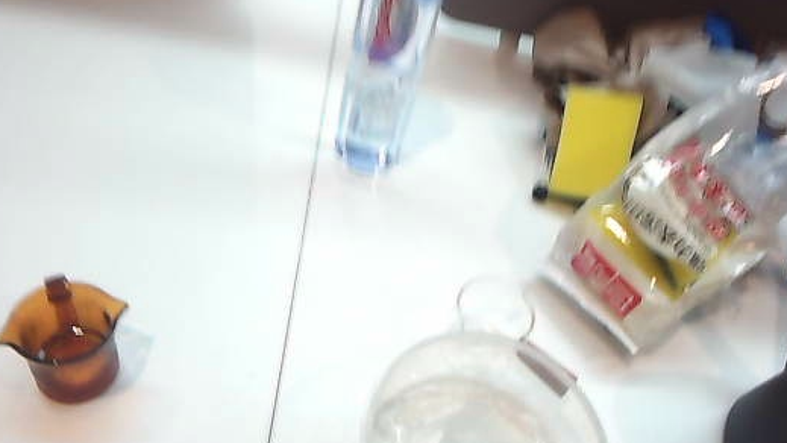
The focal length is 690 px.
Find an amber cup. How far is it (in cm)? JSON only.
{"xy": [73, 358], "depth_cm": 40.3}
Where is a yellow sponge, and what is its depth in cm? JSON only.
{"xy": [599, 126], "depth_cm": 64.5}
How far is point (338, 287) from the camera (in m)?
0.546
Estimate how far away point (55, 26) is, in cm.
66.4
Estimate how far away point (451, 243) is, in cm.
60.3
